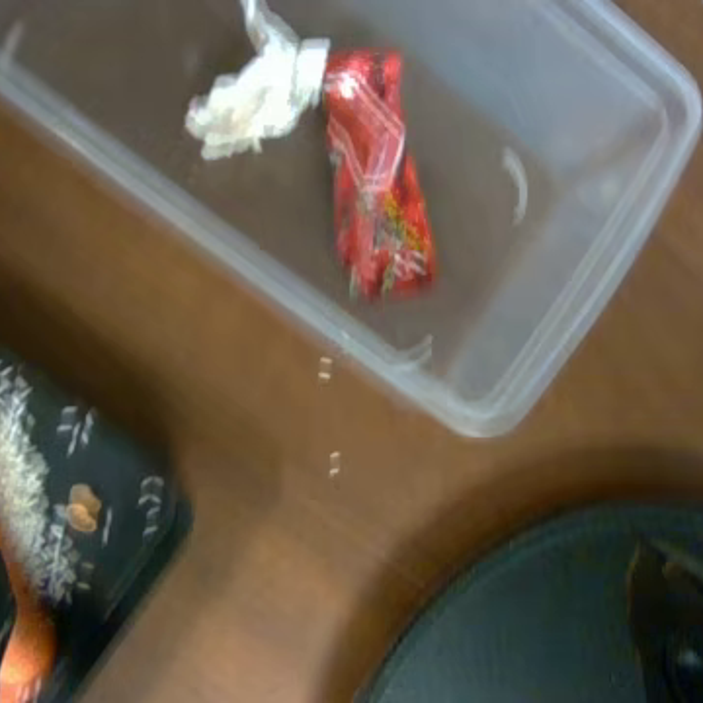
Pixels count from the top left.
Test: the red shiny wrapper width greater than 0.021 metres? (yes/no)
Yes

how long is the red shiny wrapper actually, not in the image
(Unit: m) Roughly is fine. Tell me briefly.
The overall length of the red shiny wrapper works out to 0.13 metres.

